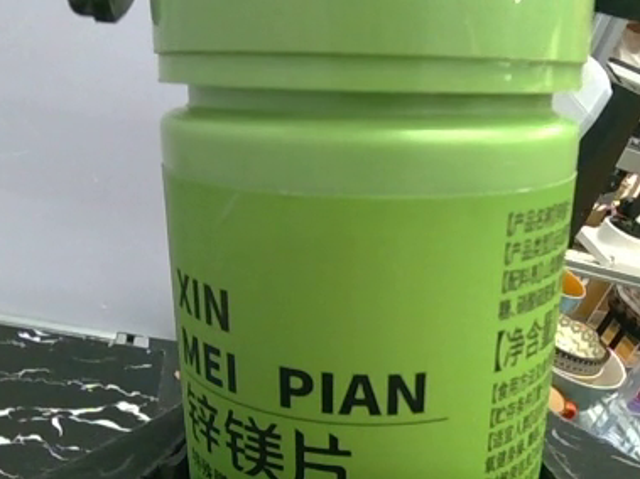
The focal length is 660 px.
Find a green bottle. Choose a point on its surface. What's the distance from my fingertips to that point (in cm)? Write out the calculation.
Where the fingertips would meet: pixel (363, 381), depth ≈ 14.9 cm
Green bottle: pixel (372, 44), depth ≈ 5.8 cm
Forward = object depth - fingertip depth = 5.8 - 14.9 = -9.1 cm
Right of the fingertips ≈ 0.2 cm
Down from the fingertips ≈ -4.2 cm
Total distance = sqrt(forward^2 + right^2 + down^2) = sqrt((-9.1)^2 + 0.2^2 + (-4.2)^2) = 10.0 cm
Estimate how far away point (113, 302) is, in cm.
74.0
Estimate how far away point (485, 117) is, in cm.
6.5
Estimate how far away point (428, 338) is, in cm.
6.7
